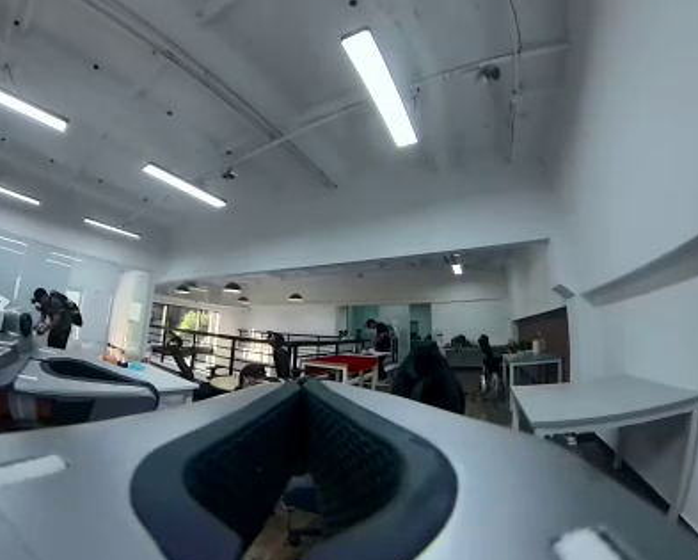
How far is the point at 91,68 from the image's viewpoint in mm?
1428

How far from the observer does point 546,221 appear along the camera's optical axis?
2711 mm

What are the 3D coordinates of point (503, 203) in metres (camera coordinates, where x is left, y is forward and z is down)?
(-1.859, 2.937, -0.862)

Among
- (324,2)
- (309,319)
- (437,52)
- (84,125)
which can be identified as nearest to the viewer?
(324,2)

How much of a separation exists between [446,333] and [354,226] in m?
3.548

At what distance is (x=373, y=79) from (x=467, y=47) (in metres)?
0.971

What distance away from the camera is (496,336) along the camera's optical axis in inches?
213.58

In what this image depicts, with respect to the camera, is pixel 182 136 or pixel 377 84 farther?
pixel 182 136

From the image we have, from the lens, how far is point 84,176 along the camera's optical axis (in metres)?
3.244

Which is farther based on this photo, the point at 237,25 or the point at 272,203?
the point at 272,203

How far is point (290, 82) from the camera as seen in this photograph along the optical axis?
2094 mm

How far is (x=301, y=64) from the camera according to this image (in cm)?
191.2

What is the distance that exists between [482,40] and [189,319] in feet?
19.796

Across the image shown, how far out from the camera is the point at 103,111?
202.1 centimetres

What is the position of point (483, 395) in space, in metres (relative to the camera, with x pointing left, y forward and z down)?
(-2.388, 4.424, 2.037)

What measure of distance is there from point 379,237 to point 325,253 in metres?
0.814

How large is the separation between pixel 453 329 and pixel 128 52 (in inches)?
272.11

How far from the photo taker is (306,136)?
2.881 metres

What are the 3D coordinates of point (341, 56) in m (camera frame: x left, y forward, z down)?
(0.001, 1.846, -1.916)

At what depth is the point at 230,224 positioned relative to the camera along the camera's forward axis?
186.64 inches

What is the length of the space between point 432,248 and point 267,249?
260.4 centimetres

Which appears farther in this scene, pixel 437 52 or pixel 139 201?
pixel 139 201

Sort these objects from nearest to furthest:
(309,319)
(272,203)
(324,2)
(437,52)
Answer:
1. (324,2)
2. (437,52)
3. (272,203)
4. (309,319)
